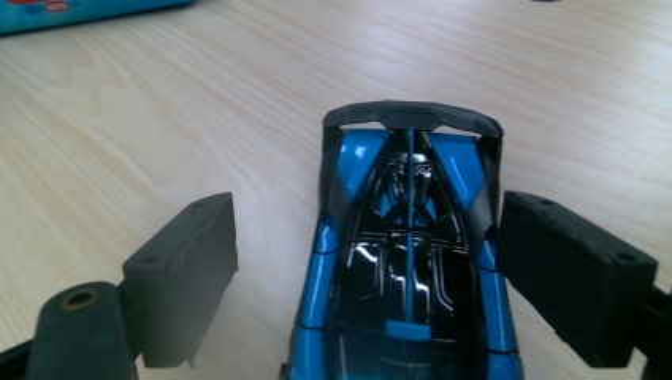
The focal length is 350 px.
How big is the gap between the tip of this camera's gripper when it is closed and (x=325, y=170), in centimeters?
2.3

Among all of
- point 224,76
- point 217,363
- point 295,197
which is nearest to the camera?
point 217,363

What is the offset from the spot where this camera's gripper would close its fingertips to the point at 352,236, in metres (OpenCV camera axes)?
(-0.004, 0.004, -0.017)

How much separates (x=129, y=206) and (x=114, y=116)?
67mm

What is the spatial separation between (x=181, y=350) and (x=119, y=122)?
16.4 centimetres

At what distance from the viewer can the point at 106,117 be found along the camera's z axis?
0.627ft

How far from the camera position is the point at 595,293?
0.065 m

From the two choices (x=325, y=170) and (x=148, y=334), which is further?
(x=325, y=170)

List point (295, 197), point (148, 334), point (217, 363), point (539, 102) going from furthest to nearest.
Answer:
point (539, 102) > point (295, 197) > point (217, 363) > point (148, 334)

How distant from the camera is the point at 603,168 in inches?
6.11

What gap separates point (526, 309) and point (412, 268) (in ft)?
0.187

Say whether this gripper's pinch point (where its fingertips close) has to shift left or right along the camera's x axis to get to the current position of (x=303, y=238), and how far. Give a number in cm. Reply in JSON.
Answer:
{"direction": "left", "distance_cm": 2.2}

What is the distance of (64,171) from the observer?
170mm

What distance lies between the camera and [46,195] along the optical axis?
162mm

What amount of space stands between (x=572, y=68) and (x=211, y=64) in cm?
21.5

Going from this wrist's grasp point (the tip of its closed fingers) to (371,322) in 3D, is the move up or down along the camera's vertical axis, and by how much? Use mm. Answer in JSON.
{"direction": "down", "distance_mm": 25}

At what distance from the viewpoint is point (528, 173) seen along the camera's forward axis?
156mm

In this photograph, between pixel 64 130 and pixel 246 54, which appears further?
pixel 246 54

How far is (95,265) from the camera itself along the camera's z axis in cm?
14.0

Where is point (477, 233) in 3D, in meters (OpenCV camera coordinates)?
(0.039, 0.012, 0.094)

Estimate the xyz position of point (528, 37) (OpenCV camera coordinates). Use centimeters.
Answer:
(12.2, -9.7, 21.5)

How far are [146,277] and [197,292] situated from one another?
0.047ft

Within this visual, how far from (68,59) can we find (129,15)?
57 mm

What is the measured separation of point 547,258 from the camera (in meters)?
0.077

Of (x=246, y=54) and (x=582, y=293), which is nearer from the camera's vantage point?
(x=582, y=293)

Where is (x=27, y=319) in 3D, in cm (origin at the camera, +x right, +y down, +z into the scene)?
(-11.6, 4.9, 12.9)

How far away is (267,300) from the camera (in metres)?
0.129
